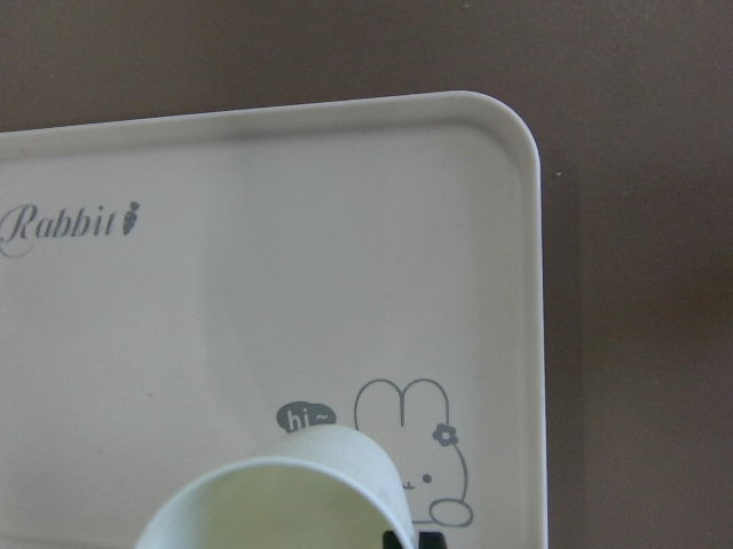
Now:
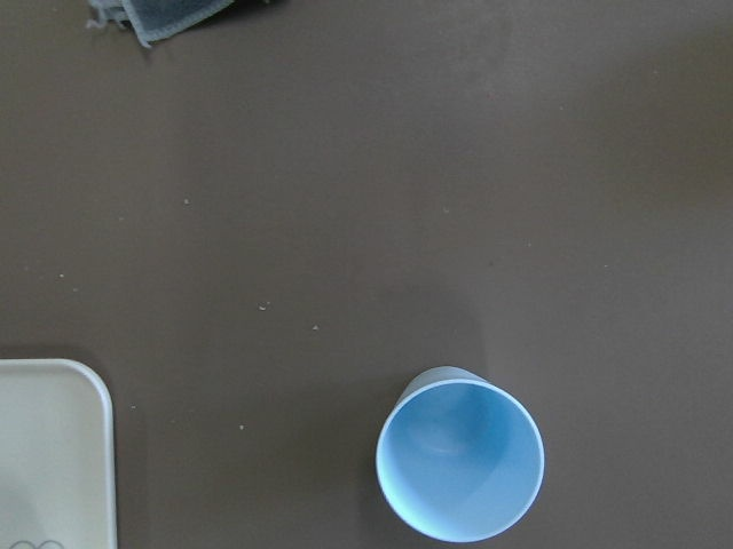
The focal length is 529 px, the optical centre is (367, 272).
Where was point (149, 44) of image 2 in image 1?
out of view
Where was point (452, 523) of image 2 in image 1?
out of view
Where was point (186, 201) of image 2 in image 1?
out of view
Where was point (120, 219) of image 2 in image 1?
out of view
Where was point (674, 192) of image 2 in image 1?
out of view
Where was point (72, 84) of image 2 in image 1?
out of view
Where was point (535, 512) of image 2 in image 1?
out of view
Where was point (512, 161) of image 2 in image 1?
out of view
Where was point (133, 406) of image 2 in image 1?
[555, 174]
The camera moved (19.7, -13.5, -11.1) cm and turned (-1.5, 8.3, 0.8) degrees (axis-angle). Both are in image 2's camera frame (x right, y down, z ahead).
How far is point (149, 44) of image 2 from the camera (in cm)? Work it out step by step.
In image 1: out of view, so can't triangulate
Depth ≈ 33.6 cm
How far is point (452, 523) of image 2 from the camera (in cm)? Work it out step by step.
In image 1: out of view, so can't triangulate
Depth ≈ 25.6 cm
